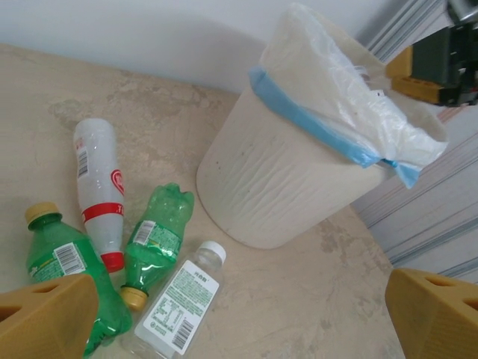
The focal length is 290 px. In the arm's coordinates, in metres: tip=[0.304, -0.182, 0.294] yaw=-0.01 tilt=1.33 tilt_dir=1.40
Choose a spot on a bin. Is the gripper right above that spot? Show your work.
Bin: pixel (276, 180)
Where the gripper would land: below the image
Error right in the image ≈ 0.130 m
Error up in the image ≈ 0.227 m
Image right, in the arm's axes = (cos(yaw), sin(yaw)) = (cos(-0.01), sin(-0.01)) = (1.000, -0.010)
Image up, in the arm's axes = (-sin(yaw), cos(yaw)) = (0.010, 1.000)
Move = error right × image right + error up × image up = 0.130 × (1.000, -0.010) + 0.227 × (0.010, 1.000) = (0.132, 0.226) m
New position = tip + move = (0.304, -0.182) + (0.132, 0.226) = (0.436, 0.044) m
Length of the move = √(0.132² + 0.226²) = 0.262 m
Lined up (within 0.02 m)? 0.262 ≥ 0.02, so no
